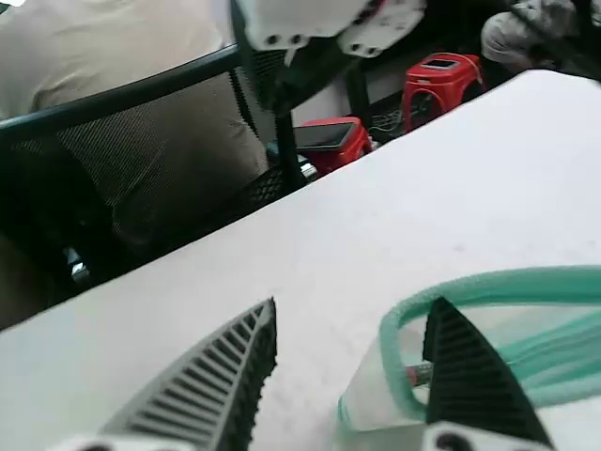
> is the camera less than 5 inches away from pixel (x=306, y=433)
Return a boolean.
false
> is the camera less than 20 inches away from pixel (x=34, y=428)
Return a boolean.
true
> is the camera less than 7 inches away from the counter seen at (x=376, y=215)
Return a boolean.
false
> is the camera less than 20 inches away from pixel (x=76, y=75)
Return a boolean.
false
